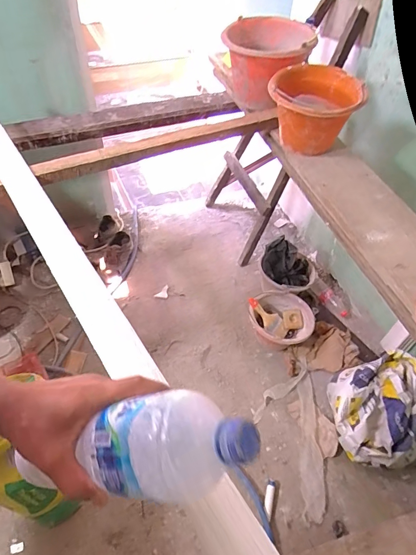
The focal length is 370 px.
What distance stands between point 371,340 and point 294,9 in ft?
4.800

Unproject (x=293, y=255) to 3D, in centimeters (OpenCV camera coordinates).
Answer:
(36.4, -9.2, 155.8)

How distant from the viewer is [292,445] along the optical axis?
132.3 centimetres

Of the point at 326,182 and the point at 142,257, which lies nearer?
the point at 326,182

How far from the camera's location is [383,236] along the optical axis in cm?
87.6

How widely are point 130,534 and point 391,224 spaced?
1165mm

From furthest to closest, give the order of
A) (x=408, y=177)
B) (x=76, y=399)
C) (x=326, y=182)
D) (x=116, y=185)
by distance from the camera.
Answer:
(x=116, y=185) → (x=408, y=177) → (x=326, y=182) → (x=76, y=399)

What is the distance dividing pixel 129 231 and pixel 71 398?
1.683 m

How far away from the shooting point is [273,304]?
5.147ft

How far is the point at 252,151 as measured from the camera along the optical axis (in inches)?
75.47

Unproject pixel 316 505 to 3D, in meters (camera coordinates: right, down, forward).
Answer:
(0.375, 0.789, 1.272)

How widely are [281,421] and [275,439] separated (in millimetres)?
71

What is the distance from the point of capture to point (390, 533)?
0.481m

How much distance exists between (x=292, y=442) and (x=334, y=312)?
641mm

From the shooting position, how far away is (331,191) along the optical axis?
0.973 metres

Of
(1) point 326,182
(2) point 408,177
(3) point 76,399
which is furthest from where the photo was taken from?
(2) point 408,177

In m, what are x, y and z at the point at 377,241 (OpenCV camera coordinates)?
(0.399, -0.086, 0.866)

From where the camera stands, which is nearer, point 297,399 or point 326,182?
point 326,182

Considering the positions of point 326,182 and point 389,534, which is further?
point 326,182

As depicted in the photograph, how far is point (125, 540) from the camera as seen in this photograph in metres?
1.114

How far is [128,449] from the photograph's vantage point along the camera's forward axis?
286mm

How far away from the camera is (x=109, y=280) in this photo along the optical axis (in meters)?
1.735

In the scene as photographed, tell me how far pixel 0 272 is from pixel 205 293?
92.2 cm
